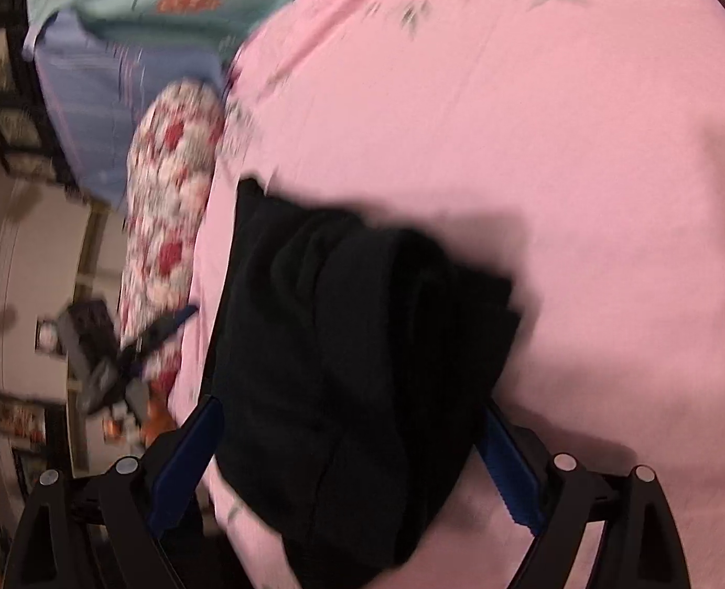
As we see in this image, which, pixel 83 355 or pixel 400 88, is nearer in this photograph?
pixel 400 88

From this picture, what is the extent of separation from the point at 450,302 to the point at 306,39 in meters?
0.367

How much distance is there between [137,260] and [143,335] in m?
0.557

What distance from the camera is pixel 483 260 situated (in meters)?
0.119

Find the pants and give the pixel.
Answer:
[353, 377]

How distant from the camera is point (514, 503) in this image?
2.67 inches

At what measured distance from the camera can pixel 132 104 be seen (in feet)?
2.080

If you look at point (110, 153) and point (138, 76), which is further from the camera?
point (110, 153)

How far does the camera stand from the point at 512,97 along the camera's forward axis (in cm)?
11.4

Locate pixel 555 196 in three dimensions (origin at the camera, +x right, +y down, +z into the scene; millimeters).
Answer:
(70, -36, 98)

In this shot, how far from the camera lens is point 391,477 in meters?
0.105

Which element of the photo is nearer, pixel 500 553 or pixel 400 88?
pixel 500 553

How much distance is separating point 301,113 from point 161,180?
474 millimetres

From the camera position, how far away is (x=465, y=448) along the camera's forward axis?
0.334ft

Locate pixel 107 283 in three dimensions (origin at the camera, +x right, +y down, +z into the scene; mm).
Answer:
(-2026, -118, 1979)

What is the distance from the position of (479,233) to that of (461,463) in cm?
8.9

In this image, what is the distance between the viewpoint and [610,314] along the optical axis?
0.254 ft

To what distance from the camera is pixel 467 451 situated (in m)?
0.102
